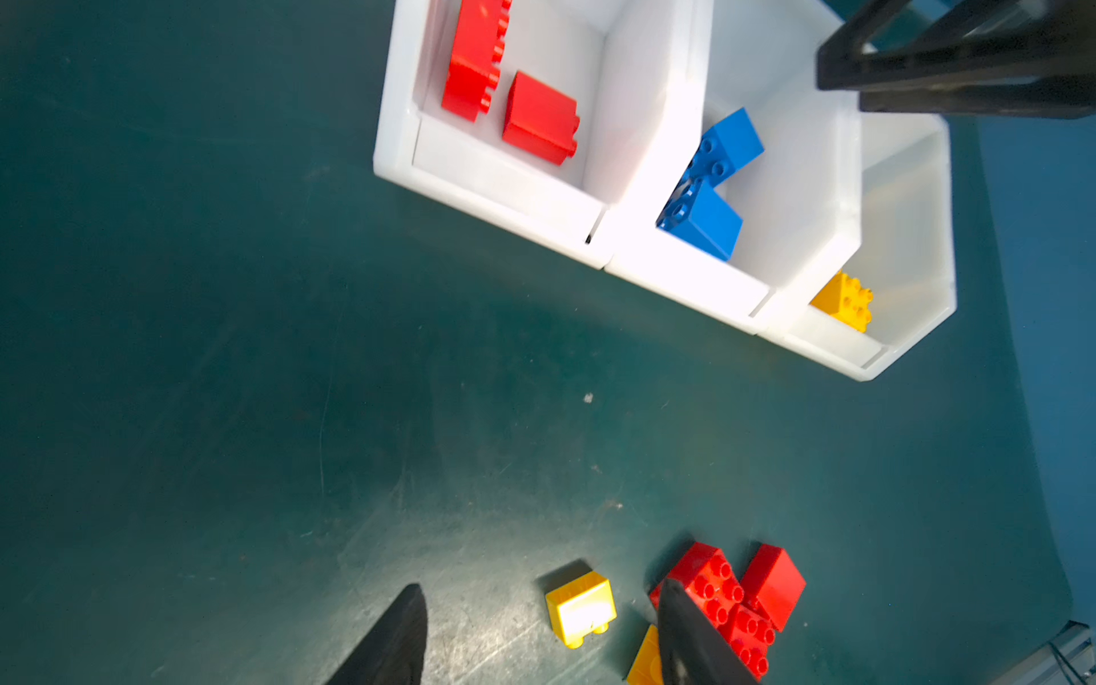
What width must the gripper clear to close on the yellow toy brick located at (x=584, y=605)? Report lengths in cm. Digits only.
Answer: 3.3
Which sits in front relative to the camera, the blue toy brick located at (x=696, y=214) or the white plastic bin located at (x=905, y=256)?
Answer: blue toy brick
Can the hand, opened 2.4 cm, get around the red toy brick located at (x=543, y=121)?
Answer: no
